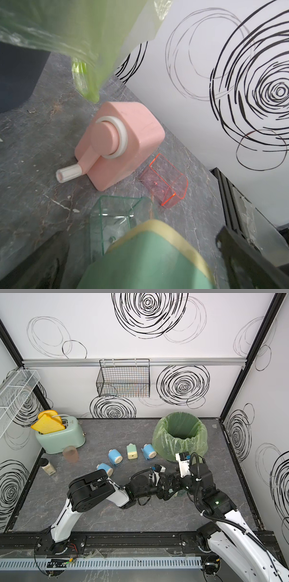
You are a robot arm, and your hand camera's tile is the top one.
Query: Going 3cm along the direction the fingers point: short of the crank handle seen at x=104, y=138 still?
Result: Yes.
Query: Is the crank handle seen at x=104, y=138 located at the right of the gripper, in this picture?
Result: No.
